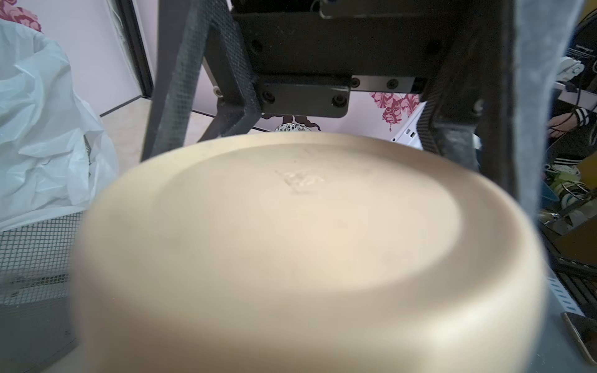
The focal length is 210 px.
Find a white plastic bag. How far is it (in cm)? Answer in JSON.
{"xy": [57, 170], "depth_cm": 16.3}
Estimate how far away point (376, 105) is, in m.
0.680
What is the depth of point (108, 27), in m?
0.606
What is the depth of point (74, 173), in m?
0.170
